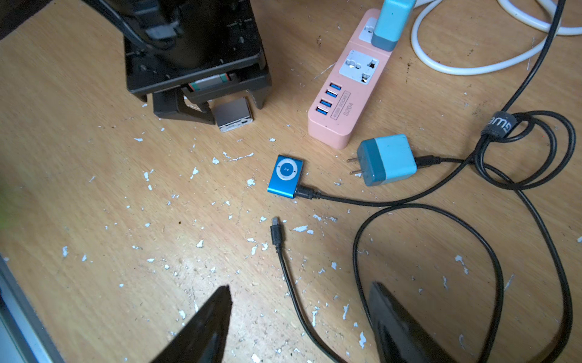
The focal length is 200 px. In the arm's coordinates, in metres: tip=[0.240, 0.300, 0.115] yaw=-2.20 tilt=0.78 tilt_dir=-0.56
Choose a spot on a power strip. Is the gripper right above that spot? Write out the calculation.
Power strip: at (343, 103)
Where the gripper would land: (303, 272)
Offset right in the picture: about 0.044 m
Offset up in the picture: about 0.154 m
Picture right, in the arm's axes = (cos(yaw), sin(yaw)) = (cos(-2.20), sin(-2.20)) = (-0.589, -0.808)
Picture up, in the arm's axes = (-sin(yaw), cos(yaw)) = (0.808, -0.589)
Move = offset right * picture right + offset up * picture up = 0.044 * (-0.589, -0.808) + 0.154 * (0.808, -0.589) = (0.099, -0.126) m
Goal = tip + move = (0.240, 0.300) + (0.099, -0.126) = (0.339, 0.174) m
Length of the move = sqrt(0.099^2 + (-0.126)^2) = 0.160 m
Lined up (within 0.02 m)? 0.160 >= 0.02, so no
